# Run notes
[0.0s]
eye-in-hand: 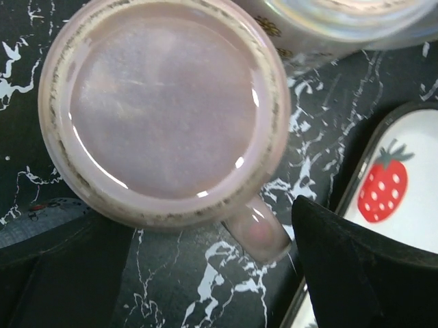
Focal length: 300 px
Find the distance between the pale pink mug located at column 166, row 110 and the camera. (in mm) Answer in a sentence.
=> The camera sees the pale pink mug located at column 166, row 110 at a depth of 96 millimetres.
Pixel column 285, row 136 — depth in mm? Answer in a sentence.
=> Pixel column 285, row 136 is at a depth of 104 millimetres.
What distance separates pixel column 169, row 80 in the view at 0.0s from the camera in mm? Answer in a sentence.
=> The scene depth at pixel column 169, row 80 in the view at 0.0s is 94 millimetres.
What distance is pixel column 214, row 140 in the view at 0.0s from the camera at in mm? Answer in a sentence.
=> Pixel column 214, row 140 in the view at 0.0s sits 98 millimetres from the camera.
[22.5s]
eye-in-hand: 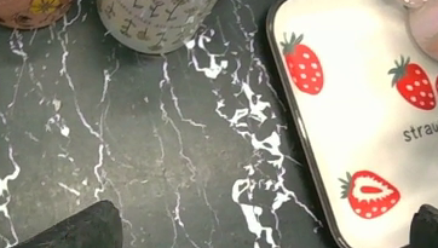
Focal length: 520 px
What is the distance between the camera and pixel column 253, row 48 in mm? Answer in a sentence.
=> Seen from the camera, pixel column 253, row 48 lies at a depth of 488 millimetres.
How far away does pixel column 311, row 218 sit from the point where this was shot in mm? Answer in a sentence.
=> The z-distance from the camera to pixel column 311, row 218 is 463 millimetres.
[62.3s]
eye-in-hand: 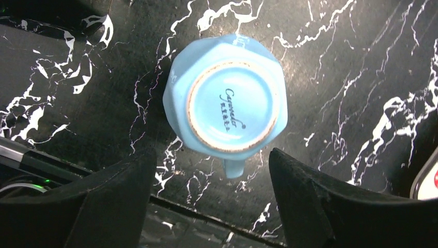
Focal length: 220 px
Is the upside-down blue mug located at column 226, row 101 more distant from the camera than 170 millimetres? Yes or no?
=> No
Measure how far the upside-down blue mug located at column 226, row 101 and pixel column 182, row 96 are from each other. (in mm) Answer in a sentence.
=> Measured point to point, the upside-down blue mug located at column 226, row 101 and pixel column 182, row 96 are 22 millimetres apart.
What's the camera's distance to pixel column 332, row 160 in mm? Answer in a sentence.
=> The z-distance from the camera to pixel column 332, row 160 is 251 millimetres.
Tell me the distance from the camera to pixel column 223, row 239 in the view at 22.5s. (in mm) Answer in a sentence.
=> As far as I can tell, pixel column 223, row 239 in the view at 22.5s is 432 millimetres from the camera.
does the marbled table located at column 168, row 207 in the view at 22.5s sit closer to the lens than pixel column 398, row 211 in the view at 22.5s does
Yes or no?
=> Yes
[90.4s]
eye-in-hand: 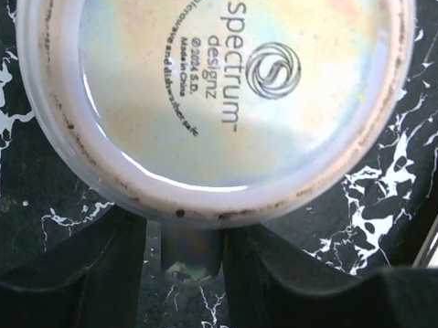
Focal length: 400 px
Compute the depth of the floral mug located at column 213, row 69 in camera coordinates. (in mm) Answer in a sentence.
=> From where the picture was taken, the floral mug located at column 213, row 69 is about 83 millimetres away.
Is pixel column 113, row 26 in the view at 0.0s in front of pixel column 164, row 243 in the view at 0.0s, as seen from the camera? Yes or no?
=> Yes
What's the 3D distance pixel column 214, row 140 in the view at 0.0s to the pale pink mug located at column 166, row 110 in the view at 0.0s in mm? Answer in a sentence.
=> The pale pink mug located at column 166, row 110 in the view at 0.0s lies at a distance from pixel column 214, row 140 in the view at 0.0s of about 18 millimetres.
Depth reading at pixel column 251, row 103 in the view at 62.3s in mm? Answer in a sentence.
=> The distance between the camera and pixel column 251, row 103 in the view at 62.3s comes out to 112 millimetres.
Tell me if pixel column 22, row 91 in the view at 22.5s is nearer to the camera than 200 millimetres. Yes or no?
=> No
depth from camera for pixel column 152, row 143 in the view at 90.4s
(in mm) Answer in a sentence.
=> The camera sees pixel column 152, row 143 in the view at 90.4s at a depth of 88 millimetres.
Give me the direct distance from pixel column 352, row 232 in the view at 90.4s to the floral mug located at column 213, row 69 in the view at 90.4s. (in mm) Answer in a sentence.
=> Pixel column 352, row 232 in the view at 90.4s and the floral mug located at column 213, row 69 in the view at 90.4s sit about 194 millimetres from each other.
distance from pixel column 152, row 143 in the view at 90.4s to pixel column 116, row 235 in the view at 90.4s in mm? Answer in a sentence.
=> The real-world distance between pixel column 152, row 143 in the view at 90.4s and pixel column 116, row 235 in the view at 90.4s is approximately 27 millimetres.
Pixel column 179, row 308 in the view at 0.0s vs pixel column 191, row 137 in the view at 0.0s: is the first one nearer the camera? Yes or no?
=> No
